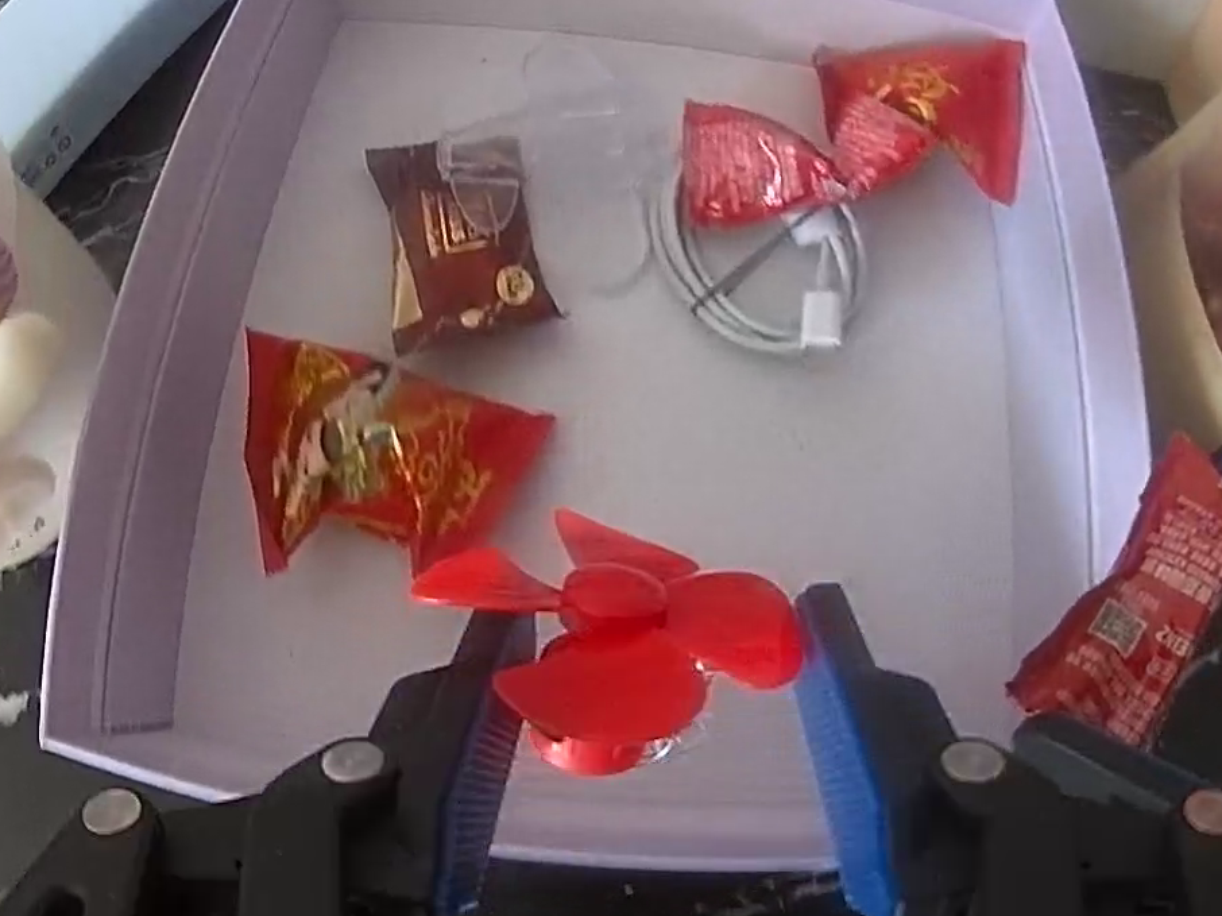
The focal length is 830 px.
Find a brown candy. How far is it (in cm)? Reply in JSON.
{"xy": [463, 239], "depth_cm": 19.8}
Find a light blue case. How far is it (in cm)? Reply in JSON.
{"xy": [81, 38], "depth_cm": 19.4}
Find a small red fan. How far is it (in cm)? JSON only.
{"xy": [650, 622], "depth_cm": 10.3}
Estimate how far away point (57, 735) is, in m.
0.112
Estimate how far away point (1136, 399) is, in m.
0.161
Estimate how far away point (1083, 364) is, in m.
0.183
